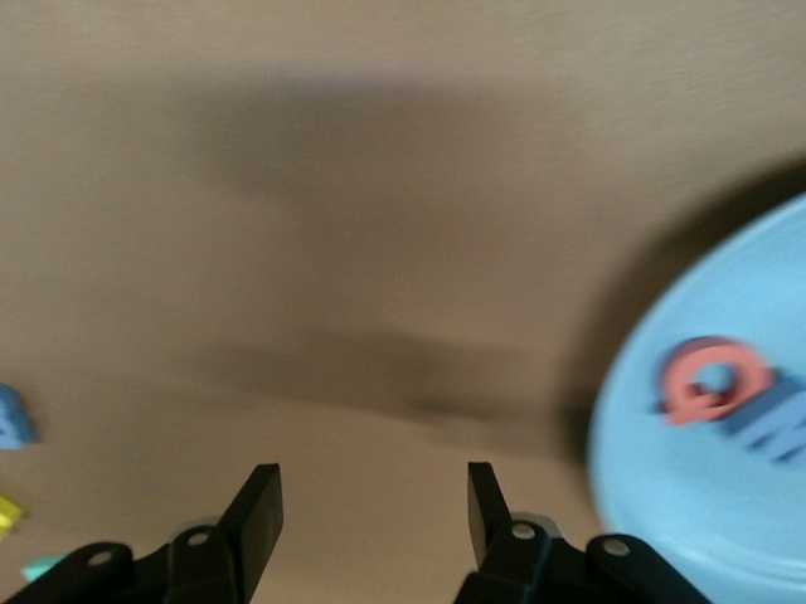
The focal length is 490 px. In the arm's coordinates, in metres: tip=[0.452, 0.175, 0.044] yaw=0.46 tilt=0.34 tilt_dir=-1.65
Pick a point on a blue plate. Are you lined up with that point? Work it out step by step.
Blue plate: at (712, 491)
Where the gripper would land: (399, 399)
Offset right in the image ≈ 0.129 m
Offset up in the image ≈ -0.029 m
Image right, in the arm's axes = (cos(yaw), sin(yaw)) = (cos(0.46), sin(0.46)) = (0.896, 0.444)
Image up, in the arm's axes = (-sin(yaw), cos(yaw)) = (-0.444, 0.896)
Move = offset right × image right + offset up × image up = 0.129 × (0.896, 0.444) + (-0.029) × (-0.444, 0.896) = (0.128, 0.031) m
Target = tip + move = (0.452, 0.175) + (0.128, 0.031) = (0.580, 0.206) m
Length of the move = √(0.128² + 0.031²) = 0.132 m
Lined up (within 0.02 m)? 0.132 ≥ 0.02, so no
